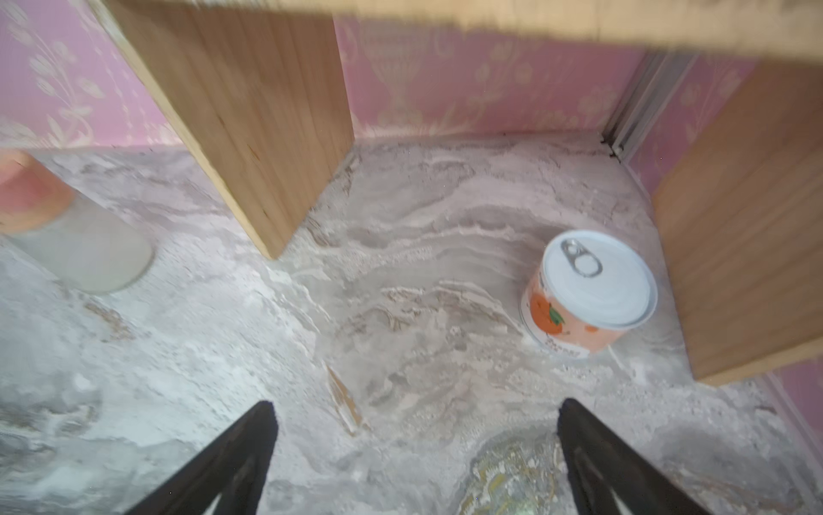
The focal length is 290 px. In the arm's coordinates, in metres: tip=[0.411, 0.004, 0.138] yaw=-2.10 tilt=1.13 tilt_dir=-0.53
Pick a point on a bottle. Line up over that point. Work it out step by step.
Bottle: pixel (75, 238)
Spot straight below the gripper: (414, 456)
Offset right in the image: about -0.272 m
Offset up in the image: about 0.135 m
Image right, in the arm's axes = (cos(yaw), sin(yaw)) = (cos(-2.10), sin(-2.10)) = (-0.505, -0.863)
Image up, in the arm's axes = (-sin(yaw), cos(yaw)) = (0.863, -0.505)
Move = offset right * image right + offset up * image up = -0.272 * (-0.505, -0.863) + 0.135 * (0.863, -0.505) = (0.254, 0.167) m
New position = tip + move = (0.411, 0.004) + (0.254, 0.167) = (0.665, 0.171) m
Length of the move = sqrt(0.254^2 + 0.167^2) = 0.304 m
Lined up to begin with (within 0.02 m)? 0.304 >= 0.02, so no
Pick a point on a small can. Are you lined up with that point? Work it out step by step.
Small can: pixel (590, 295)
Spot straight below the gripper: (414, 456)
Offset right in the image: about 0.122 m
Offset up in the image: about 0.080 m
Image right, in the arm's axes = (cos(yaw), sin(yaw)) = (cos(-2.10), sin(-2.10)) = (-0.505, -0.863)
Image up, in the arm's axes = (-sin(yaw), cos(yaw)) = (0.863, -0.505)
Move = offset right * image right + offset up * image up = 0.122 * (-0.505, -0.863) + 0.080 * (0.863, -0.505) = (0.007, -0.146) m
New position = tip + move = (0.411, 0.004) + (0.007, -0.146) = (0.418, -0.142) m
Length of the move = sqrt(0.007^2 + (-0.146)^2) = 0.146 m
Lined up (within 0.02 m)? 0.146 >= 0.02, so no
